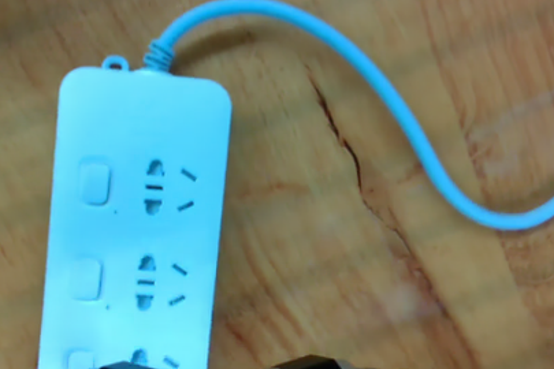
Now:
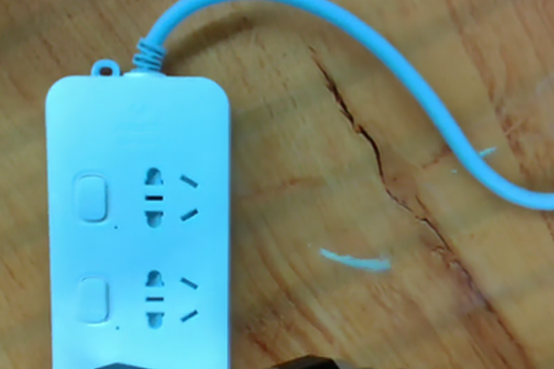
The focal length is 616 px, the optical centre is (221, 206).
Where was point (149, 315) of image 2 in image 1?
[139, 297]
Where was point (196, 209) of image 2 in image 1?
[192, 201]
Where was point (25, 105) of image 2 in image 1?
[32, 91]
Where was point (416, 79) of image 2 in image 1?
[398, 102]
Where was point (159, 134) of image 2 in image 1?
[164, 129]
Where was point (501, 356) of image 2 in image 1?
[452, 359]
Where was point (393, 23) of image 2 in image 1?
[380, 50]
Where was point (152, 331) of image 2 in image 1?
[140, 312]
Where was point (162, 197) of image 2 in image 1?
[161, 187]
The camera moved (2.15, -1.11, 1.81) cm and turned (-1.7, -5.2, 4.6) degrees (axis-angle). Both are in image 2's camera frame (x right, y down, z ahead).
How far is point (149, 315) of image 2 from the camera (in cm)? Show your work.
Match in image 1: (139, 297)
Lens distortion: small
Corrected for the turn = (139, 297) rotated by (1.7, 5.2, -4.6) degrees = (202, 282)
Parallax in x = 202 - 149 = 53 px
Pixels from centre = 202 - 221 = -19 px
Depth = (focal length × move right - pixels from centre × move ahead) / parallax = (616 × 2.15 - (-19) × 1.81) / 53 = (1324.4 - (-34.39)) / 53 = 1358.79 / 53 = 25.6 cm
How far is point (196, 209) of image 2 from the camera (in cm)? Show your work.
Match in image 1: (192, 201)
Lens distortion: small
Corrected for the turn = (192, 201) rotated by (1.7, 5.2, -4.6) degrees = (247, 183)
Parallax in x = 247 - 196 = 51 px
Pixels from centre = 247 - 221 = 26 px
Depth = (focal length × move right - pixels from centre × move ahead) / parallax = (616 × 2.15 - 26 × 1.81) / 51 = (1324.4 - 47.06) / 51 = 1277.34 / 51 = 25.0 cm
